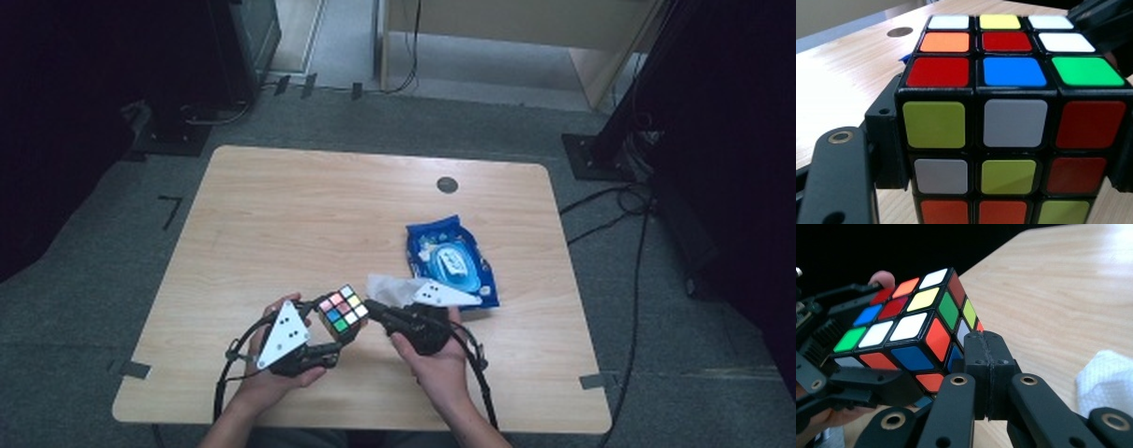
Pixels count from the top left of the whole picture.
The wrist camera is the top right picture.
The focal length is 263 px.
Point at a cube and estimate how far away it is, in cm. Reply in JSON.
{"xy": [1006, 113], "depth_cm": 6.8}
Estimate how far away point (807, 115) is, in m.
0.300
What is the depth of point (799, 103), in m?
0.320
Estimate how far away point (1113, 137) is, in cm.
7.2
